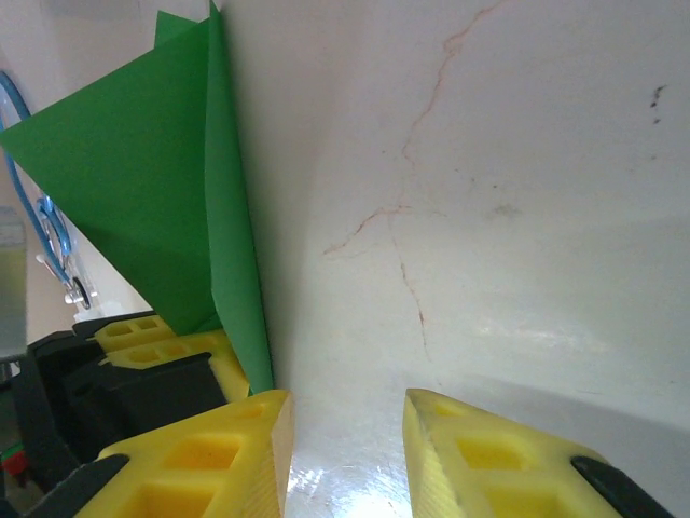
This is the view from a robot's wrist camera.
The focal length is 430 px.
The axial distance from the jaws to the green sheet at (x=135, y=155) is 9.1 cm.
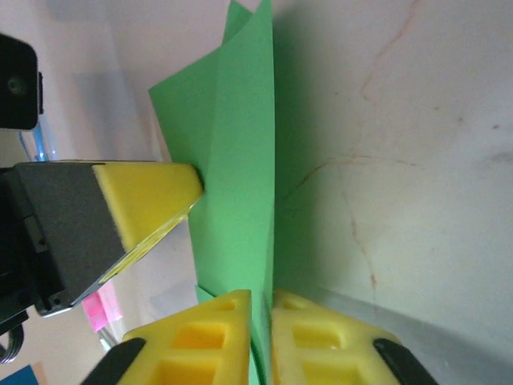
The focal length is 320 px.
The axial distance from the jaws to the green paper sheet at (x=214, y=107) is 4.5 cm.
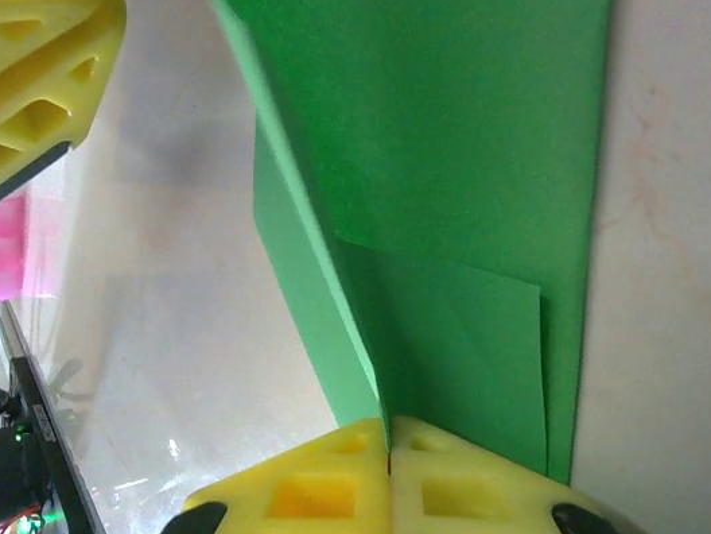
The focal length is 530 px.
The axial distance from the jaws to the green paper sheet at (x=434, y=60) is 2.2 cm.
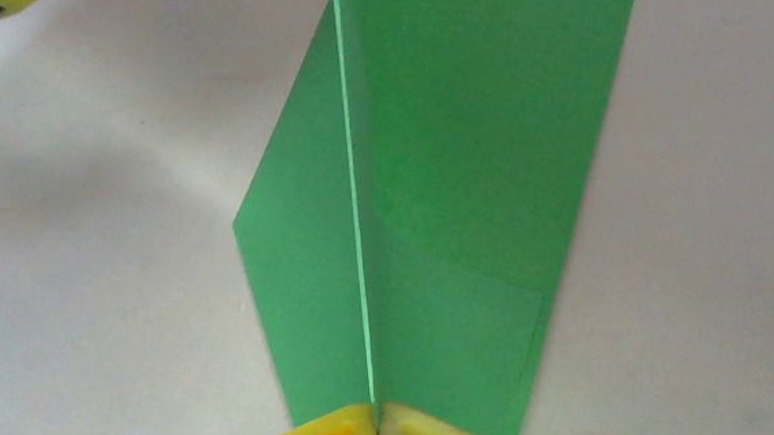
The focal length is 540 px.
The axial distance from the jaws to the paper at (x=477, y=36) is 9.8 cm.
